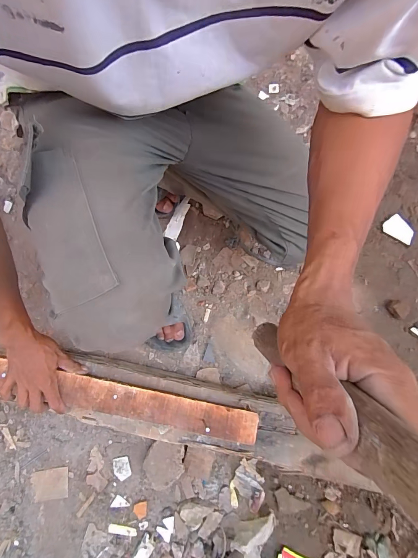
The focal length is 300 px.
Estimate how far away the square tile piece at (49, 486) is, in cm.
61.8
